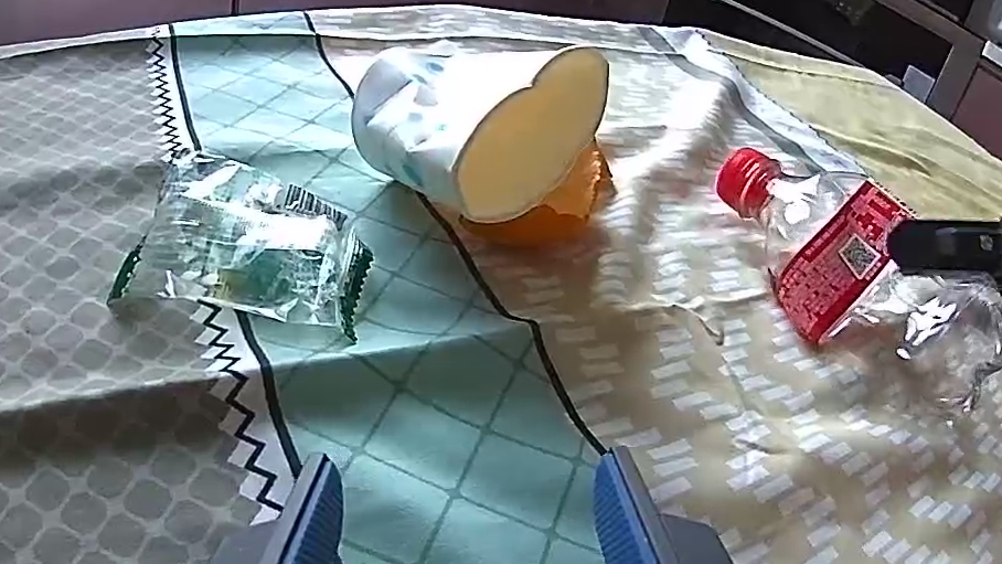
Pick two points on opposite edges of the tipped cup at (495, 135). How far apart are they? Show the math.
True span ≈ 9.0 cm
Endpoints: (352, 134), (594, 136)
Apparent span = √((594 − 352)² + (136 − 134)²) = 242 px
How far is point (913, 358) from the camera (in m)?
0.256
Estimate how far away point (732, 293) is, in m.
0.270
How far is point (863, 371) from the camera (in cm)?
24.7
